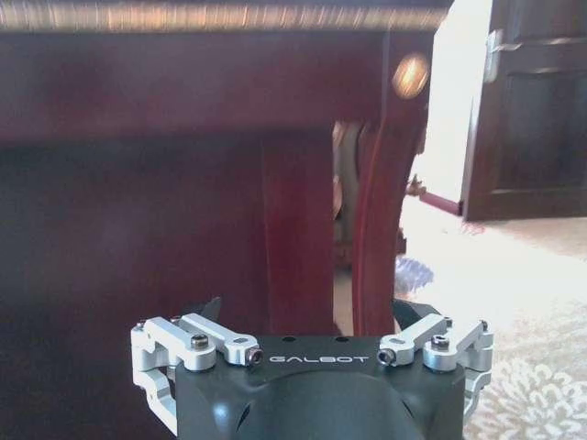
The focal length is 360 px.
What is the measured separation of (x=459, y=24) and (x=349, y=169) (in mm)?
1360

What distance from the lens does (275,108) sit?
427 mm

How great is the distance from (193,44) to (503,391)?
0.979 metres

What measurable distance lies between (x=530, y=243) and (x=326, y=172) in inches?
54.42

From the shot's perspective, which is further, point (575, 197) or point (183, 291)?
point (575, 197)

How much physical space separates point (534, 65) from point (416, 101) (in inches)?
72.67

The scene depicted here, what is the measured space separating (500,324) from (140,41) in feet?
3.967

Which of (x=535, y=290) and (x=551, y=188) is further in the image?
(x=551, y=188)

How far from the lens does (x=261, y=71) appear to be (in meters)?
0.411

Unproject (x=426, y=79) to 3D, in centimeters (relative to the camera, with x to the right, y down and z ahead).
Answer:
(16.8, -17.5, 43.6)

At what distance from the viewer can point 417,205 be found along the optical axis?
2.421 m

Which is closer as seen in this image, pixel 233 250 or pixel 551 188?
pixel 233 250

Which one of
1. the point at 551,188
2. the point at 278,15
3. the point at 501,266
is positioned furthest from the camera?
the point at 551,188

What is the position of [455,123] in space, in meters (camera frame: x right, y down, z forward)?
(0.964, -0.576, 2.071)

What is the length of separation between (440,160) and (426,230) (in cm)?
56.9

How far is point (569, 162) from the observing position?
1967 millimetres

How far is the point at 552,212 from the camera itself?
203.8cm

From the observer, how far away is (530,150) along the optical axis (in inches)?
76.25

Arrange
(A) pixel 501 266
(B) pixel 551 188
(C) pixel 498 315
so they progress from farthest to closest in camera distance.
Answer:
(B) pixel 551 188 > (A) pixel 501 266 > (C) pixel 498 315

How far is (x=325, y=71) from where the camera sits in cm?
42.2

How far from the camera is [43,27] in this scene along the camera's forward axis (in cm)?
36.5

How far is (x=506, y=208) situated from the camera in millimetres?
2014

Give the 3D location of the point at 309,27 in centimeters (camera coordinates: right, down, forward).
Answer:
(2.3, -22.1, 40.2)
